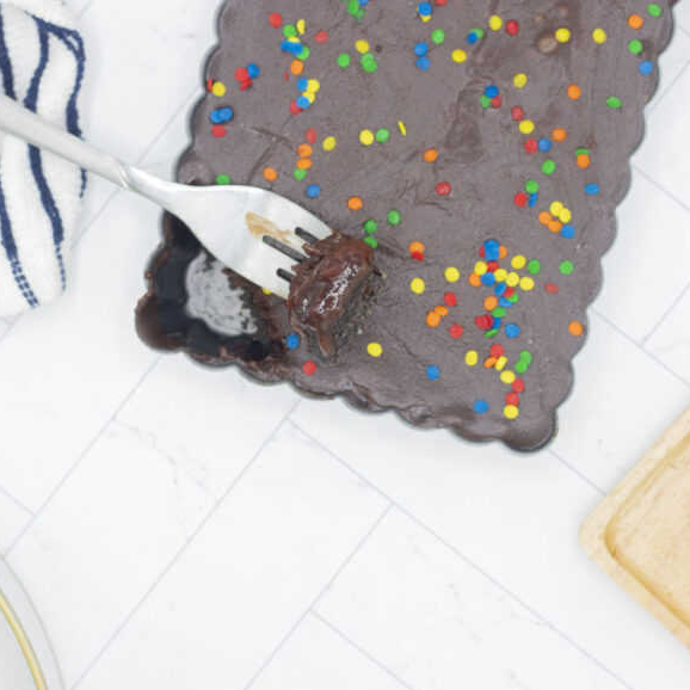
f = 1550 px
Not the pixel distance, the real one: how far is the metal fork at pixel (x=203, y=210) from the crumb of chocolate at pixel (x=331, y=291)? 53 millimeters.
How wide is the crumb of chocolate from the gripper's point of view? 26 millimeters.
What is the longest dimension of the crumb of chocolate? 38 millimeters.
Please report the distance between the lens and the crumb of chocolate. 494 millimeters.
